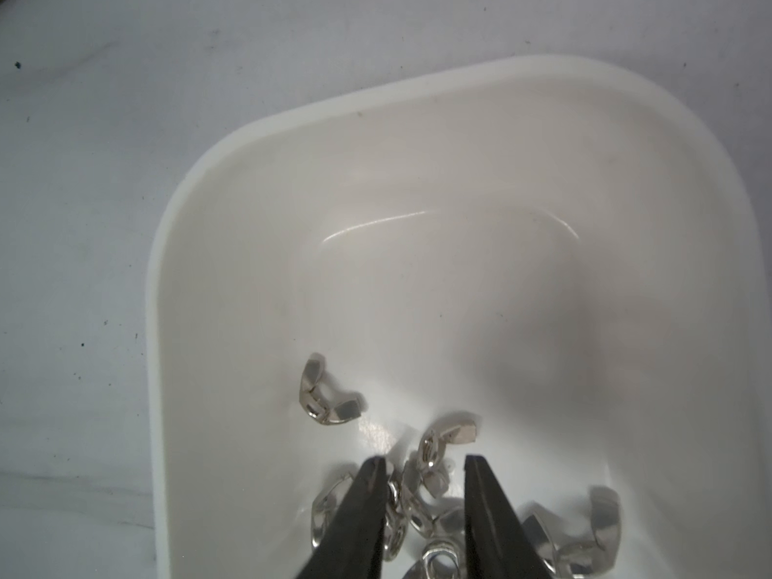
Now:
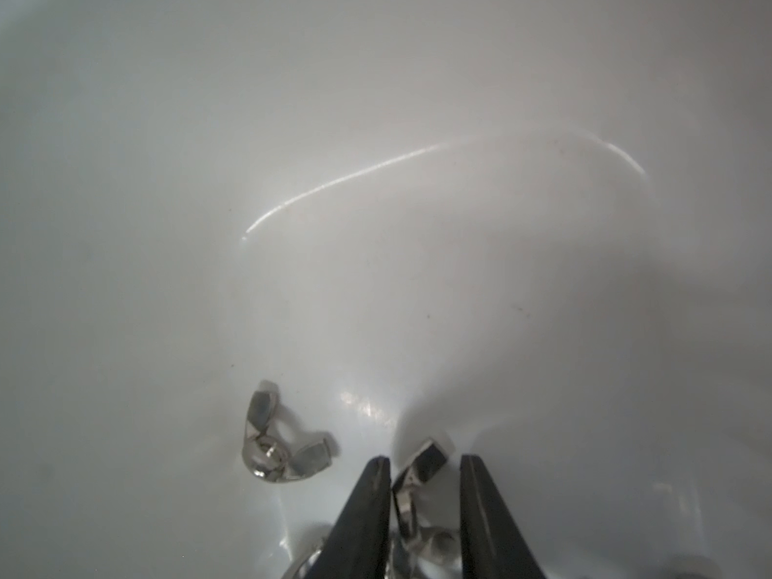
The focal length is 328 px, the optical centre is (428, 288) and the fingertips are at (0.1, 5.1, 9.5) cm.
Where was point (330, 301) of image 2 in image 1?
[370, 299]
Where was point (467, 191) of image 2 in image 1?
[467, 236]
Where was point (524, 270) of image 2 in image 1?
[503, 290]
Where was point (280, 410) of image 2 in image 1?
[325, 375]
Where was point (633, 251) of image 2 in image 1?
[574, 286]
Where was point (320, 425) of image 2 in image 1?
[354, 387]
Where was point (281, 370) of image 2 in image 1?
[328, 346]
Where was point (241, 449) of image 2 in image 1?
[298, 398]
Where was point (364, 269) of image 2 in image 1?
[396, 280]
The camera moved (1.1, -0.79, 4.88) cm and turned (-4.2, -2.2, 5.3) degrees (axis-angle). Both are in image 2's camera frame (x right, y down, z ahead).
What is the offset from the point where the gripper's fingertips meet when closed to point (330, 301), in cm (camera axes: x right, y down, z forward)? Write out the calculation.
Match in image 1: (370, 299)
Lens distortion: small
Corrected for the turn = (370, 299) rotated by (4.2, 2.2, -5.3) degrees = (383, 280)
Disparity in x = 383 - 330 = 53 px
Pixels from centre = 383 - 428 = -45 px
Depth = (focal length * move right - pixels from centre * move ahead) / disparity = (328 * 1.1 - (-45) * 4.88) / 53 = (360.8 - (-219.6)) / 53 = 580.4 / 53 = 11.0 cm
Right of the camera = (x - centre x) * depth / focal length = (330 - 428) * 11.0 / 328 = -3.3 cm
Down from the camera = (y - centre y) * depth / focal length = (301 - 288) * 11.0 / 328 = 0.4 cm
From the fingertips = (right, down, depth) - fingertips = (-3.3, 0.4, 11.0) - (0.1, 5.1, 9.5) = (-3.4, -4.7, 1.5) cm
Between the fingers? no
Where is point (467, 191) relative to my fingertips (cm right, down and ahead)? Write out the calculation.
Match in image 1: (467, 236)
Lens distortion: small
Corrected for the turn = (467, 236) rotated by (4.2, 2.2, -5.3) degrees = (474, 207)
Disparity in y = 207 - 191 = 16 px
Pixels from centre = 207 - 288 = -81 px
Depth = (focal length * move down - pixels from centre * move ahead) / disparity = (328 * (-0.79) - (-81) * 4.88) / 16 = (-259.12 - (-395.28)) / 16 = 136.16 / 16 = 8.5 cm
Right of the camera ~ 1.0 cm
Down from the camera ~ -2.3 cm
From the fingertips = (right, down, depth) - fingertips = (1.0, -2.3, 8.5) - (0.1, 5.1, 9.5) = (0.9, -7.4, -1.0) cm
Between the fingers? no
